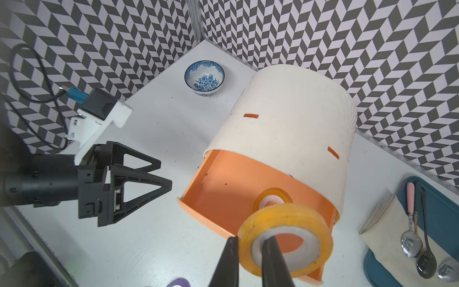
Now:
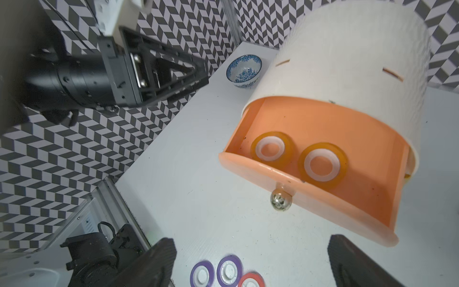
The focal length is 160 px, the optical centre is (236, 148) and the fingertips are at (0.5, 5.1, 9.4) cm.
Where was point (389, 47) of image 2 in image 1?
[330, 125]
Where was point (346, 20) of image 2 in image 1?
[299, 87]
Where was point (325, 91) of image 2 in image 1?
[286, 164]
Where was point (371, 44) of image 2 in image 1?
[319, 121]
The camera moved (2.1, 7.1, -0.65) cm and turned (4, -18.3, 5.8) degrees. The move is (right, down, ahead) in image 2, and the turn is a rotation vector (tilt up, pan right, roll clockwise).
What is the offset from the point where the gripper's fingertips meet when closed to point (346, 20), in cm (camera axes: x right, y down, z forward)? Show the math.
Match in image 1: (299, 87)
Lens distortion: small
Without the rotation = (299, 87) rotated by (-4, 18.3, -5.8) degrees = (358, 79)
Shift in y = 79 - 20 = 59 px
Pixels from centre = 79 - 148 = -69 px
Depth = (focal length * move down - pixels from centre * move ahead) / shift = (160 * 7.1 - (-69) * (-0.65)) / 59 = (1136 - 44.85) / 59 = 1091.15 / 59 = 18.5 cm
Right of the camera: about 12.6 cm
Down from the camera: about -13.8 cm
From the fingertips = (right, down, depth) - fingertips = (12.6, -13.8, 18.5) - (0.5, 5.1, 9.4) = (12.1, -18.9, 9.1) cm
Between the fingers? no
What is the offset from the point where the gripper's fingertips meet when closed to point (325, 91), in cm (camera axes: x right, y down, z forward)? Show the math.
Match in image 1: (286, 164)
Lens distortion: small
Without the rotation = (286, 164) rotated by (-4, 18.3, -5.8) degrees = (354, 170)
Shift in y = 170 - 91 = 79 px
Pixels from centre = 170 - 148 = 22 px
Depth = (focal length * move down - pixels from centre * move ahead) / shift = (160 * 7.1 - 22 * (-0.65)) / 79 = (1136 - (-14.3)) / 79 = 1150.3 / 79 = 14.6 cm
Right of the camera: about 8.0 cm
Down from the camera: about -4.8 cm
From the fingertips = (right, down, depth) - fingertips = (8.0, -4.8, 14.6) - (0.5, 5.1, 9.4) = (7.5, -9.9, 5.2) cm
Between the fingers? no
